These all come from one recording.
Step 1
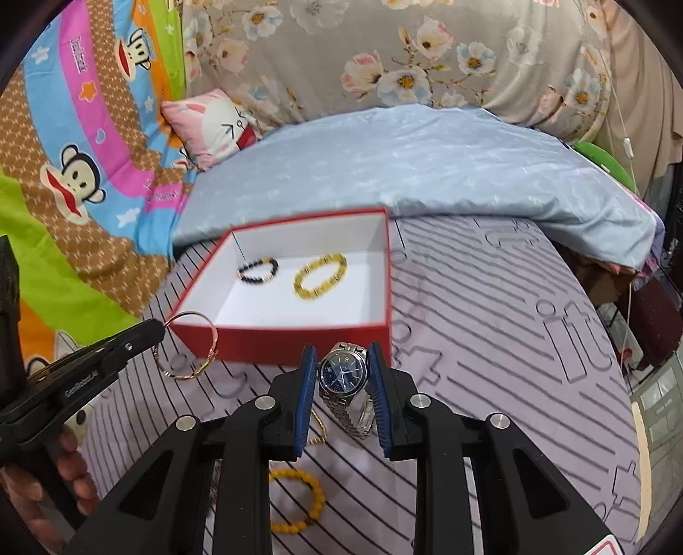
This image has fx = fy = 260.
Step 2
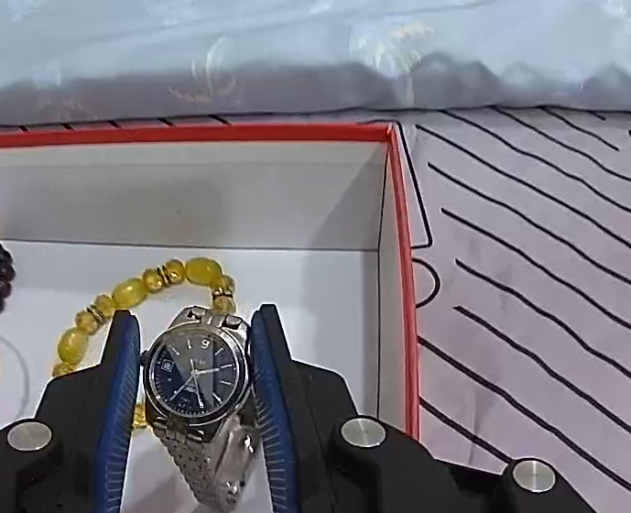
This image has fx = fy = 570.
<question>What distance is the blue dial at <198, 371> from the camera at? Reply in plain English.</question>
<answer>Around 11.6 cm.</answer>
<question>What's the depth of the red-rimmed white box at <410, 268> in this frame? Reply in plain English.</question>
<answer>Its depth is about 15.2 cm.</answer>
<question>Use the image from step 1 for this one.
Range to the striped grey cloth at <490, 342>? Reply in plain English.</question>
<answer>23.0 cm from the camera.</answer>
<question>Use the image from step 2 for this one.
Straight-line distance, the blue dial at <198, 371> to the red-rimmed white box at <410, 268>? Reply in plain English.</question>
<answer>Approximately 6.5 cm.</answer>
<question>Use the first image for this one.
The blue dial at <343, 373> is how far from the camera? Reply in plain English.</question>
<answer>It's roughly 11.5 cm from the lens.</answer>
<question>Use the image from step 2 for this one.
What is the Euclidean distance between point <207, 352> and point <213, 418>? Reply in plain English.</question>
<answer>About 1.4 cm apart.</answer>
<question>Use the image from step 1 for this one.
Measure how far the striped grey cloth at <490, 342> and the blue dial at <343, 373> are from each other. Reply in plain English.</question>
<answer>18.6 cm or so.</answer>
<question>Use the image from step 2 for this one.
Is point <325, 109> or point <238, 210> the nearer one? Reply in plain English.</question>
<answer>Point <238, 210>.</answer>
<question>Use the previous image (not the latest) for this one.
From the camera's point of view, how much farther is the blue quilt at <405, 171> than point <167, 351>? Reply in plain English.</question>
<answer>18.1 cm.</answer>
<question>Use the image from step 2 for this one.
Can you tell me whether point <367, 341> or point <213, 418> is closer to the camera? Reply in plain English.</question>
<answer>The closer one is point <213, 418>.</answer>
